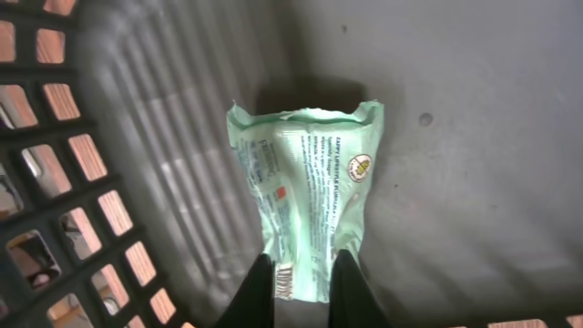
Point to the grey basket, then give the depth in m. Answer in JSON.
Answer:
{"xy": [55, 182], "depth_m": 0.146}

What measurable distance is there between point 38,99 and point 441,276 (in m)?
0.239

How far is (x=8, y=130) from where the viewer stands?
0.436ft

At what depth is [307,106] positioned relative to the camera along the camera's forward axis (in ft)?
0.529

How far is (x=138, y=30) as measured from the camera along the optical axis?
163mm

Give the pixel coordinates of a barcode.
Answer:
(284, 280)

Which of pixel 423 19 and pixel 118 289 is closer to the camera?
pixel 423 19

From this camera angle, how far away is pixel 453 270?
0.173 metres

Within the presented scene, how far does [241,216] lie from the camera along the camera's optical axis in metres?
0.190

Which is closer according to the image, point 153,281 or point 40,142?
point 40,142

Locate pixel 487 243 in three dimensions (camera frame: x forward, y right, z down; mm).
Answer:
(165, 109, 44)

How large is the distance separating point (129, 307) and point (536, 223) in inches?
9.06

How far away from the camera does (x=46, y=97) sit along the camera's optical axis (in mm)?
150

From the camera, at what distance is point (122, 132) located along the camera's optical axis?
0.599 ft

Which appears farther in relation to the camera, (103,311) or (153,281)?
(153,281)

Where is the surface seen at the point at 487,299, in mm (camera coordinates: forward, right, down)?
(171, 114, 78)

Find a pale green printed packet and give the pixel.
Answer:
[310, 190]

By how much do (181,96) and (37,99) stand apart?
68 mm

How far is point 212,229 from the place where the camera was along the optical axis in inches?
7.74

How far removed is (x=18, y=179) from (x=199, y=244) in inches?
4.09
